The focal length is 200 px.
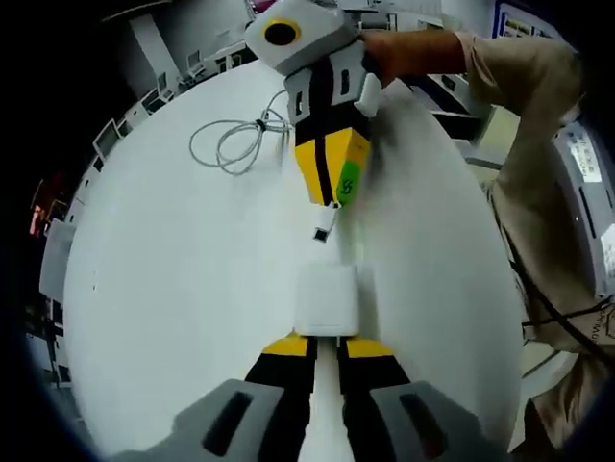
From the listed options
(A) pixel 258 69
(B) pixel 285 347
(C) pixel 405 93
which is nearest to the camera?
(B) pixel 285 347

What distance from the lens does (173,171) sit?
24.0 cm

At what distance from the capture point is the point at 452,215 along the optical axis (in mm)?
150

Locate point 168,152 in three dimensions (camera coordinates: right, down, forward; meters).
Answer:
(-0.291, -0.159, 0.275)

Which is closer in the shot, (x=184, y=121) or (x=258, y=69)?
(x=184, y=121)

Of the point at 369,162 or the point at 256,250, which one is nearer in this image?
the point at 256,250

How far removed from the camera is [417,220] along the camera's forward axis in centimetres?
15.3

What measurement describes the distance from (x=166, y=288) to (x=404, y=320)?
0.731 ft

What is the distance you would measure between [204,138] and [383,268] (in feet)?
1.06

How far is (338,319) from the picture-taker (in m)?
0.09

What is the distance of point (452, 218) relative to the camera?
0.487 ft

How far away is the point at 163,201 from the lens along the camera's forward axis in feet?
0.71

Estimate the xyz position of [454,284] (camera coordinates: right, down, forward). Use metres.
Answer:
(0.100, 0.036, 0.128)

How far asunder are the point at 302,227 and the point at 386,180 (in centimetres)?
8.7

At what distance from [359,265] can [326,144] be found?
88 millimetres

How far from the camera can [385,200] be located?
0.16 m

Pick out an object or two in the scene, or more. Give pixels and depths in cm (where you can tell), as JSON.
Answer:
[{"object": "white table", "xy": [173, 289], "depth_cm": 15.9}, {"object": "white charger adapter", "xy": [327, 300], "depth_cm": 9.7}, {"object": "white cable", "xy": [231, 144]}, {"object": "Type-C plug", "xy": [322, 229], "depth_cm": 12.5}]

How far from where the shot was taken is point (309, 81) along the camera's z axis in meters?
0.13
